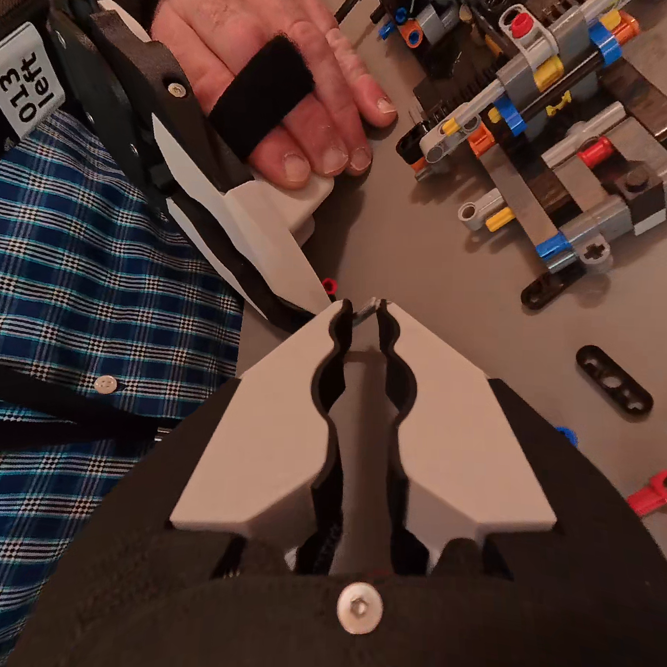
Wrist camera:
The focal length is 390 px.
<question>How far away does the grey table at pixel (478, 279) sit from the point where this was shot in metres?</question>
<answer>That's 0.142 m.</answer>
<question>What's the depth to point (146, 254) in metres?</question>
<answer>Somewhere near 0.244 m.</answer>
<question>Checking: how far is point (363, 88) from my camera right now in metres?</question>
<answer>Looks like 0.184 m.</answer>
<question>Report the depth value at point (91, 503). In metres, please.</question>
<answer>Maybe 0.211 m.</answer>
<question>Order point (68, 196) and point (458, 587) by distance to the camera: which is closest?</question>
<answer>It looks like point (458, 587) is nearer.</answer>
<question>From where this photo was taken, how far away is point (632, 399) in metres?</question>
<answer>Point (632, 399) sits about 0.099 m away.</answer>
